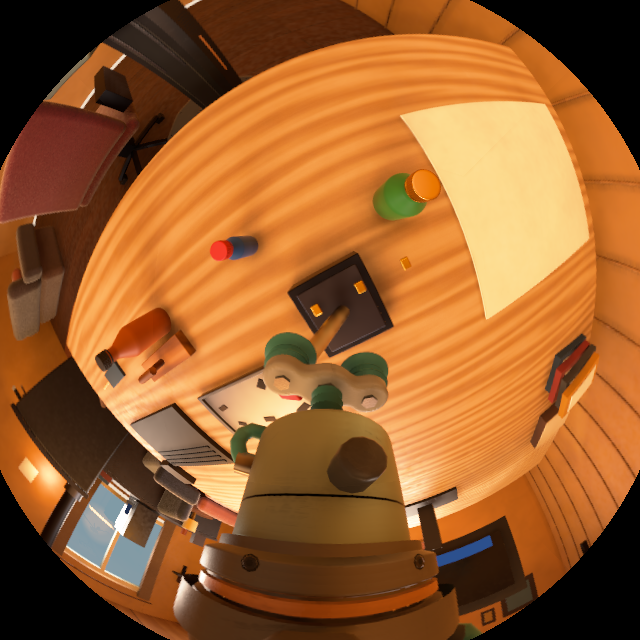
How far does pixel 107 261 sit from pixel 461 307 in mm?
782

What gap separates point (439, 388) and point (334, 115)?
551 millimetres

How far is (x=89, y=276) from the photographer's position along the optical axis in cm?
33.3

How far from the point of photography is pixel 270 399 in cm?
40.8

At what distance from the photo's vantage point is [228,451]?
53.1 cm

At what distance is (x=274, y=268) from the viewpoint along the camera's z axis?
320 millimetres

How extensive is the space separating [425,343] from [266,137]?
44.5 cm

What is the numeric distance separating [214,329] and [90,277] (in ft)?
1.515

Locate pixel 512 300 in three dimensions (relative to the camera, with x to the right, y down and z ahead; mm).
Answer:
(394, -40, 309)

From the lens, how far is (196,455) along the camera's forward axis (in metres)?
0.532

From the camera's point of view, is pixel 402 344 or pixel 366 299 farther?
pixel 402 344

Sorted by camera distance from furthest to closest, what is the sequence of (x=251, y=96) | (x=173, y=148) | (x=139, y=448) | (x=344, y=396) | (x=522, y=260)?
(x=139, y=448)
(x=522, y=260)
(x=173, y=148)
(x=251, y=96)
(x=344, y=396)

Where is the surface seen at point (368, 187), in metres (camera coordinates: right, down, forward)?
(0.071, -0.195, 0.266)

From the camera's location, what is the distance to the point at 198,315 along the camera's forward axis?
0.358 m

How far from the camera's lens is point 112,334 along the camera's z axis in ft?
1.300

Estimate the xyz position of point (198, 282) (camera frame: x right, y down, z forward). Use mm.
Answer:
(-216, -67, 333)

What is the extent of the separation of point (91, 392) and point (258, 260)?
2.956m

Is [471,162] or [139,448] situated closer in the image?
[471,162]

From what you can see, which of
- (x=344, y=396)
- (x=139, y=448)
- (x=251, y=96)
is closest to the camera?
(x=344, y=396)

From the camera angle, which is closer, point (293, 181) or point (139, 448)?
point (293, 181)

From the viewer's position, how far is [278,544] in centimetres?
2.4

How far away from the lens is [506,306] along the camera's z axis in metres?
0.319

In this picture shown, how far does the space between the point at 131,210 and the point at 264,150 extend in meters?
0.310
